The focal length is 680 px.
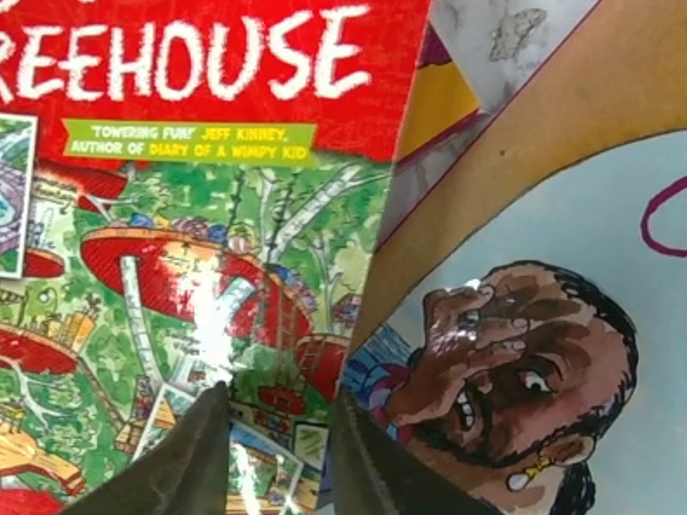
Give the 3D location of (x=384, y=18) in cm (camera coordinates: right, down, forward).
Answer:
(0.8, -4.6, 13.6)

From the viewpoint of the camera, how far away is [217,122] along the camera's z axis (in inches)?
5.53

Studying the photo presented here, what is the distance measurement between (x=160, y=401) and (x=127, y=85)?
6.8 centimetres

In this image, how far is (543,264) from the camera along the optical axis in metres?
0.142

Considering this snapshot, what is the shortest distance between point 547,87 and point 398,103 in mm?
31

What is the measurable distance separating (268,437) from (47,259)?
6.4 cm

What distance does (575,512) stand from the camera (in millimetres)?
137

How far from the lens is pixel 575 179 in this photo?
13.9cm

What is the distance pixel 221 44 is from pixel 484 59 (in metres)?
0.056

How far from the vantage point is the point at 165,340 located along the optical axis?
0.471ft

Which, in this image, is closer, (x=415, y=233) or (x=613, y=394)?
(x=613, y=394)

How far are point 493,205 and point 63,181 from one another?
94 mm

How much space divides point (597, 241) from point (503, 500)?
0.188 ft

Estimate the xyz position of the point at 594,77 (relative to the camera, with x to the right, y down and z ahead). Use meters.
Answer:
(0.048, -0.034, 0.137)

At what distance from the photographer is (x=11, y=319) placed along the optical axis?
0.485 ft

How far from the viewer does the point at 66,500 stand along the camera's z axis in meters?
0.143

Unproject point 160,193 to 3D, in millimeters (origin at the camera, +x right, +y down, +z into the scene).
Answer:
(-39, -14, 145)

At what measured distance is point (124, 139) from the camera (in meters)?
0.145

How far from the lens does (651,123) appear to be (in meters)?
0.133
